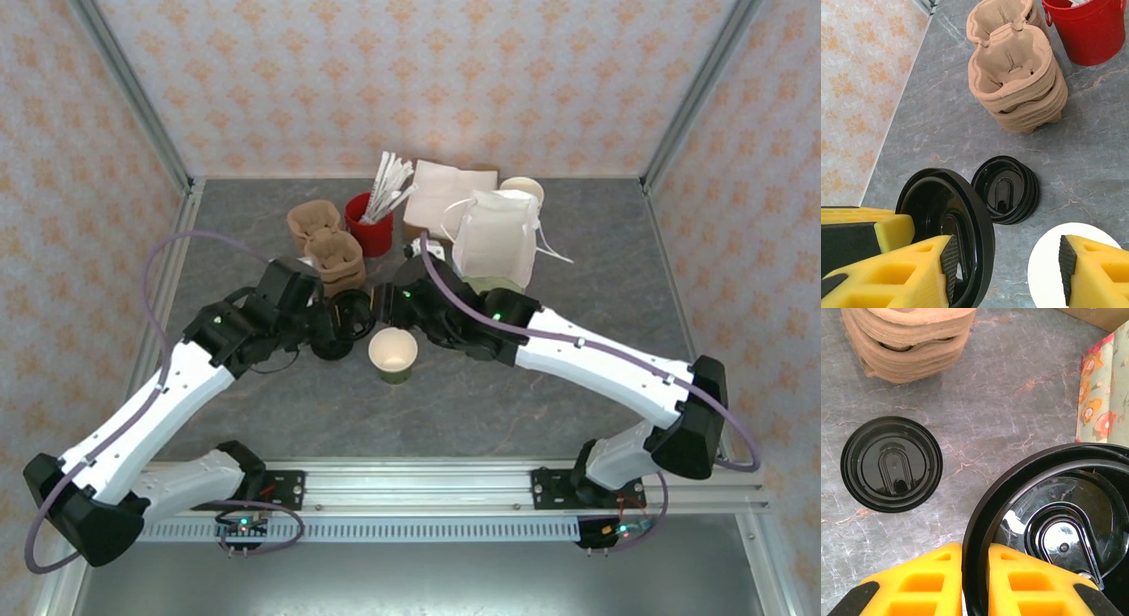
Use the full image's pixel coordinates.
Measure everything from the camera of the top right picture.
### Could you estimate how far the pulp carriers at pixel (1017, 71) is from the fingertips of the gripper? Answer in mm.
295 mm

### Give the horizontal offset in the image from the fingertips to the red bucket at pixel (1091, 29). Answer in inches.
Right: 4.3 in

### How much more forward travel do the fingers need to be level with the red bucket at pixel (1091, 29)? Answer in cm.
29.1 cm

